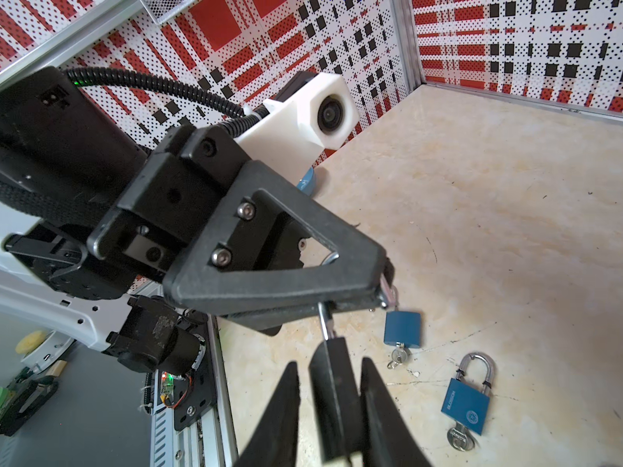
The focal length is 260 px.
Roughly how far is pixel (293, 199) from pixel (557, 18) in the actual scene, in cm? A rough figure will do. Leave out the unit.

60

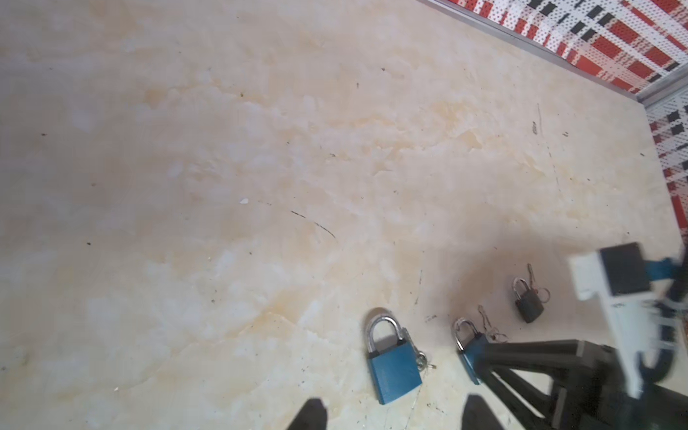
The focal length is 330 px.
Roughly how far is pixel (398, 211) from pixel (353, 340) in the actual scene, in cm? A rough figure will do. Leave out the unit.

14

